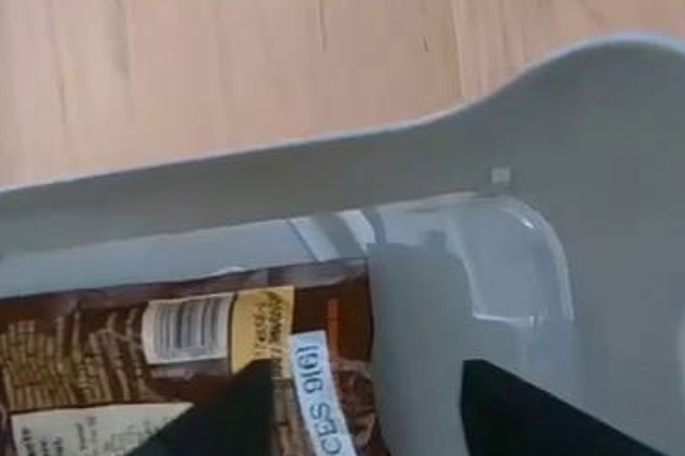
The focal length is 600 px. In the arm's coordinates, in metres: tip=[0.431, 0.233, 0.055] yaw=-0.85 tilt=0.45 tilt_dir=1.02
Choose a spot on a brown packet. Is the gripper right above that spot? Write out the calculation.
Brown packet: at (80, 364)
Going straight down, the gripper lands at: (385, 372)
Offset right in the picture ≈ -0.079 m
Offset up in the picture ≈ 0.002 m
Picture right, in the arm's axes = (cos(yaw), sin(yaw)) = (cos(-0.85), sin(-0.85)) = (0.660, -0.751)
Picture up, in the arm's axes = (-sin(yaw), cos(yaw)) = (0.751, 0.660)
Move = offset right × picture right + offset up × picture up = -0.079 × (0.660, -0.751) + 0.002 × (0.751, 0.660) = (-0.051, 0.061) m
Goal = tip + move = (0.431, 0.233) + (-0.051, 0.061) = (0.380, 0.294) m
Distance to move = √((-0.051)² + 0.061²) = 0.080 m
Lined up (within 0.02 m)? 0.080 ≥ 0.02, so no
